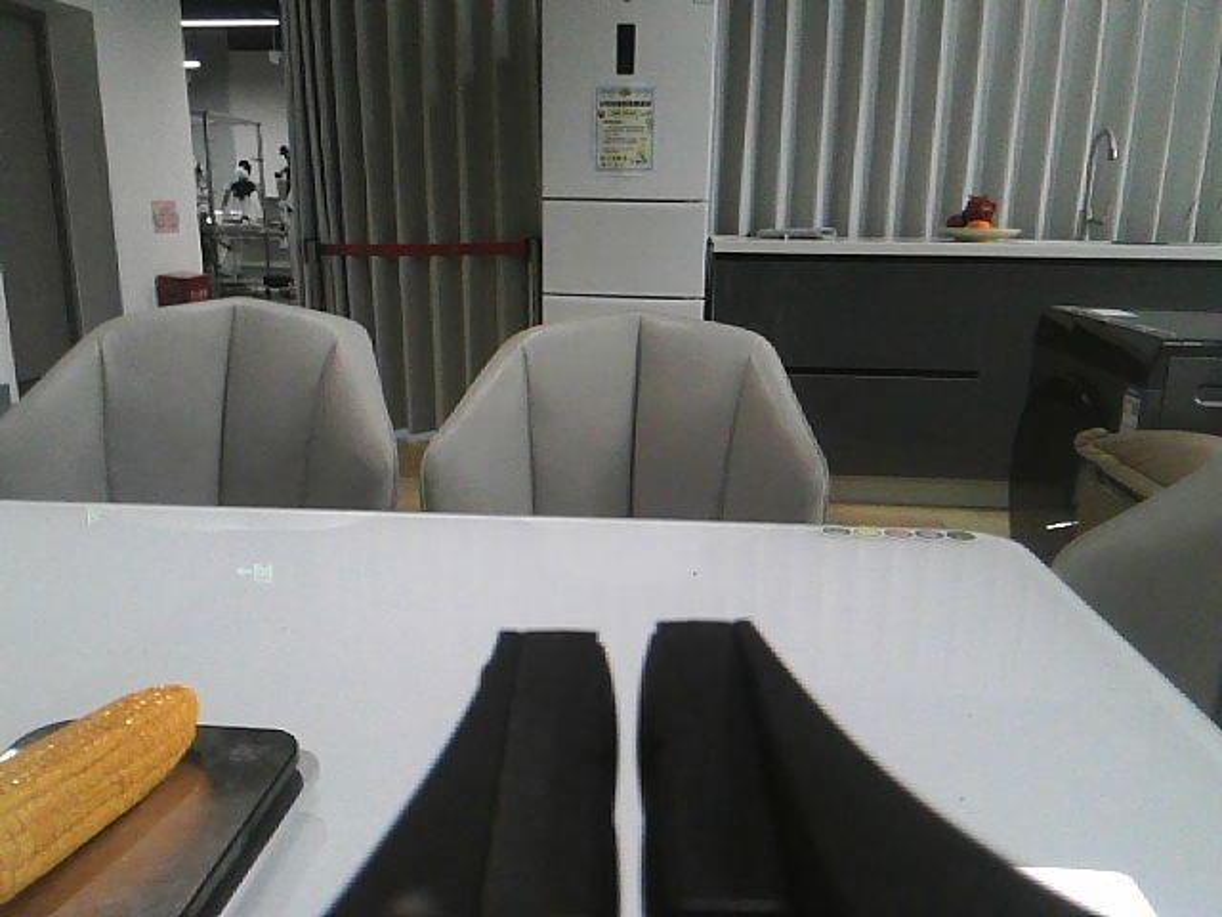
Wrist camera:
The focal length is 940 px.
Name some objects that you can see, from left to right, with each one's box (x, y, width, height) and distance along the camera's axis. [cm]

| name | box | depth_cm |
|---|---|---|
| gray upholstered chair | [0, 298, 397, 212] | 120.0 |
| yellow corn cob | [0, 686, 199, 218] | 36.6 |
| dark rectangular tray | [0, 726, 302, 191] | 37.8 |
| gray upholstered chair | [422, 313, 407, 209] | 117.8 |
| gray upholstered chair | [1052, 458, 170, 264] | 71.7 |

